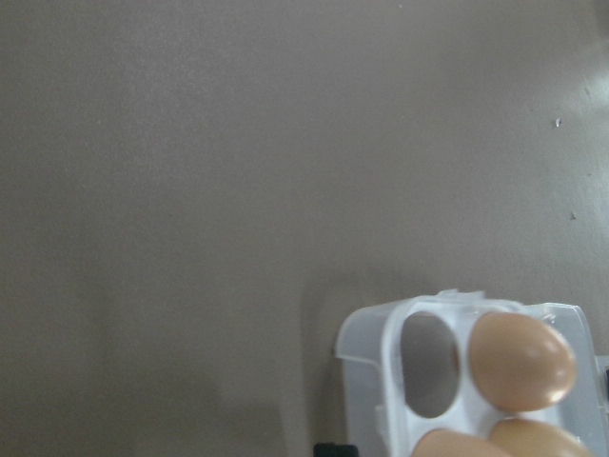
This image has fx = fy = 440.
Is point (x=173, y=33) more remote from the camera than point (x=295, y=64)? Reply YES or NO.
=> NO
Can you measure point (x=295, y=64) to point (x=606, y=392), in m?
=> 0.280
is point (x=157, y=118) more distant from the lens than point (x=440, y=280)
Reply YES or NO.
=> NO
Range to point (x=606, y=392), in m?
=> 0.283
